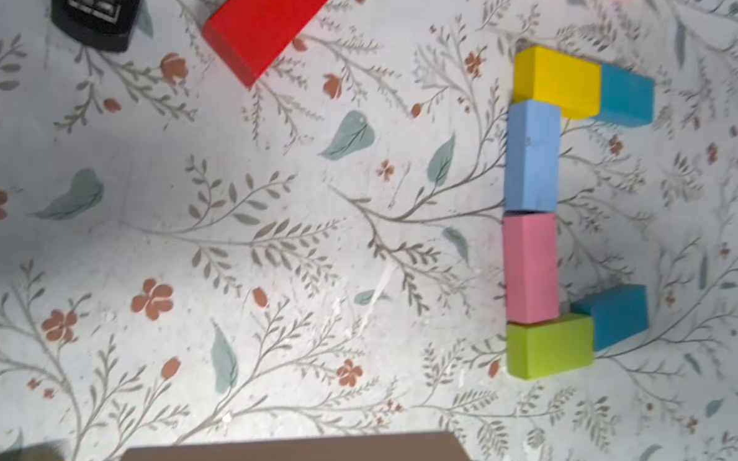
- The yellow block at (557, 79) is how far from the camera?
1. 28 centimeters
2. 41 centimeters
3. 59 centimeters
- 1. 28 centimeters
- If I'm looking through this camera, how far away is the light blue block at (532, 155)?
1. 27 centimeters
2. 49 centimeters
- 1. 27 centimeters
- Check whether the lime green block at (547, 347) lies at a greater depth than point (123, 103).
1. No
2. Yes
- 2. Yes
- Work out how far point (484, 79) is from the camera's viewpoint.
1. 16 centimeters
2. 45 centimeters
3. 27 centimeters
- 3. 27 centimeters
